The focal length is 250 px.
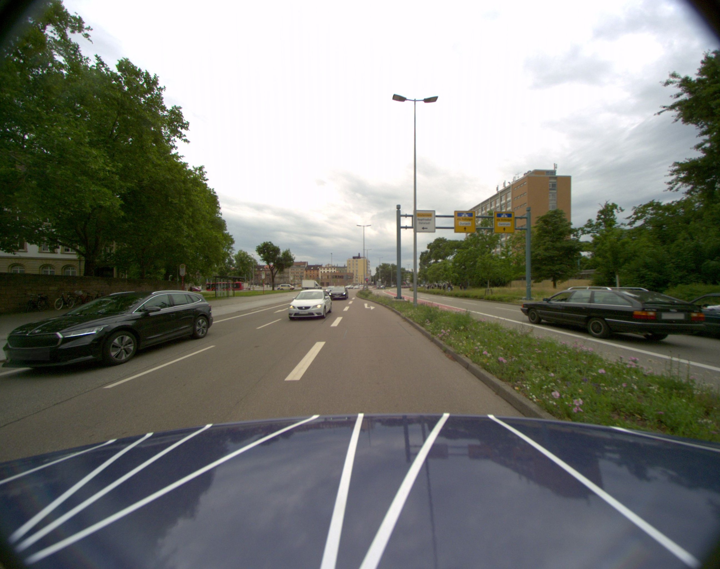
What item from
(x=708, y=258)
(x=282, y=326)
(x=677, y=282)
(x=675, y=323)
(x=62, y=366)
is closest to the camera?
(x=62, y=366)

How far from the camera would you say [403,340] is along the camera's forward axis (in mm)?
7642

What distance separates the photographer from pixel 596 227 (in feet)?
104

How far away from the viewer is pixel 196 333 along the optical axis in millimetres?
8129

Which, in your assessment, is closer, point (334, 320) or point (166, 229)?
point (334, 320)

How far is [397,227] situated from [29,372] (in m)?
18.5

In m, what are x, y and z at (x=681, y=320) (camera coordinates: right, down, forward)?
(6.80, 0.70, 5.37)

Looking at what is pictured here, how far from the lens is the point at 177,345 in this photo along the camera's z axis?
802 cm

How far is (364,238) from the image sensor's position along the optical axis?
150 ft

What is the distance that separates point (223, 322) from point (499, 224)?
20543 mm

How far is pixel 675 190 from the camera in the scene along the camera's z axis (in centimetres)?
1549

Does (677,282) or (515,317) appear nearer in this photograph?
(515,317)

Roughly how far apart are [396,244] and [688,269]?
825 inches

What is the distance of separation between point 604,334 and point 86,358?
40.2ft

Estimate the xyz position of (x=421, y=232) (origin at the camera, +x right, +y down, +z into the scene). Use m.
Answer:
(4.72, -4.28, 19.72)

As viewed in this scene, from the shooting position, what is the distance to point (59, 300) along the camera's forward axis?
51.6ft

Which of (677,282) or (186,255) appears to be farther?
(186,255)

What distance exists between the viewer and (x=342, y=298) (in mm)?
26940

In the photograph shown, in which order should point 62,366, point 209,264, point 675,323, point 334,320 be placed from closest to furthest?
point 62,366 → point 675,323 → point 334,320 → point 209,264

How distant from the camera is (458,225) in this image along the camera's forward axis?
19912mm

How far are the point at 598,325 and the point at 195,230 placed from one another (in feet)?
101

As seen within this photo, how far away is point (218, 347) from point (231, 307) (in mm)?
15386

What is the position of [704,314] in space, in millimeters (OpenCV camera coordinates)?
(7033, 566, 5190)
